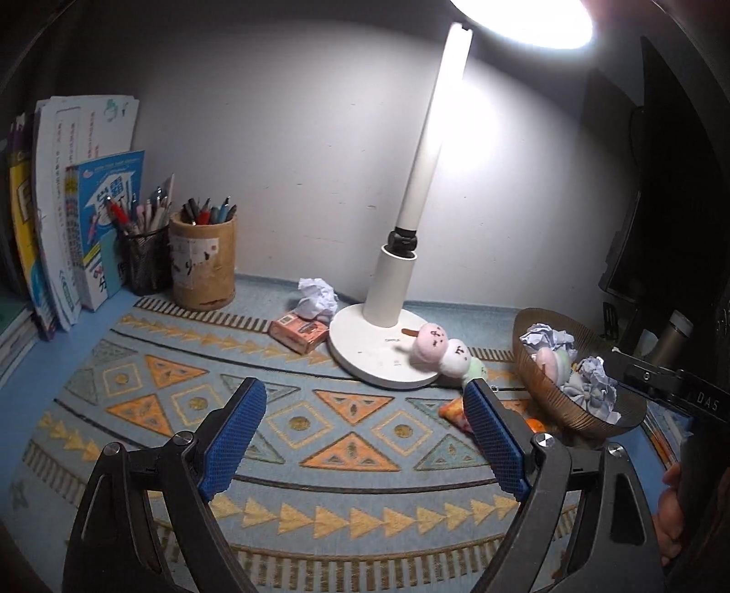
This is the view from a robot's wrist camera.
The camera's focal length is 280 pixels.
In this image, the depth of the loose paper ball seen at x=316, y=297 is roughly 340mm.
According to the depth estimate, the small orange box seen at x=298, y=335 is 315mm from the camera.
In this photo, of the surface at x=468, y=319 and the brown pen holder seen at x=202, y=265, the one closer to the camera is the brown pen holder seen at x=202, y=265.
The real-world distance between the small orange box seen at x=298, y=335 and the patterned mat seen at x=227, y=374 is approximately 93mm.
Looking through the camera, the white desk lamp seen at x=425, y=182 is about 288mm away.
